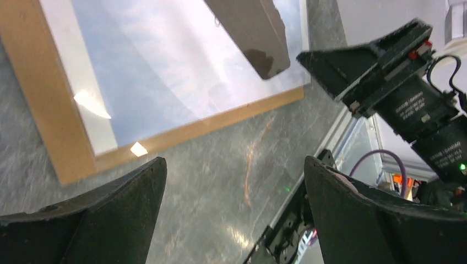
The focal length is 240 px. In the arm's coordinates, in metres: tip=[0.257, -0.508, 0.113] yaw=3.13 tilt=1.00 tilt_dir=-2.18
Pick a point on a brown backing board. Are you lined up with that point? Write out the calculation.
Brown backing board: at (25, 31)
Spot straight below the gripper: (166, 144)
Offset right in the image ≈ -0.093 m
Offset up in the image ≈ 0.082 m
Image right, in the arm's axes = (cos(yaw), sin(yaw)) = (cos(3.13), sin(3.13)) = (-1.000, 0.012)
Image up, in the arm's axes = (-sin(yaw), cos(yaw)) = (-0.012, -1.000)
Move = offset right × image right + offset up × image up = -0.093 × (-1.000, 0.012) + 0.082 × (-0.012, -1.000) = (0.092, -0.083) m
Target = tip + move = (0.257, -0.508) + (0.092, -0.083) = (0.349, -0.591) m
Distance to move = √(0.092² + (-0.083)²) = 0.124 m
Lined up (within 0.02 m)? 0.124 ≥ 0.02, so no
